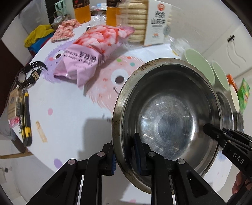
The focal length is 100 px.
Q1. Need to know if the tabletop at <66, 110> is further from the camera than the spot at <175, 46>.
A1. No.

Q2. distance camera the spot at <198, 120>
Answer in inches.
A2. 5.8 inches.

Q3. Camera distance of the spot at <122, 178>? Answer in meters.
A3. 0.160 meters.

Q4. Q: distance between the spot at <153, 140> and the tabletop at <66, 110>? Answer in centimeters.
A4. 17.6 centimeters.

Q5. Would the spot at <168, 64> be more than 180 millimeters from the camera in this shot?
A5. No.

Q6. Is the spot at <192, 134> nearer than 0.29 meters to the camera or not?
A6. Yes.

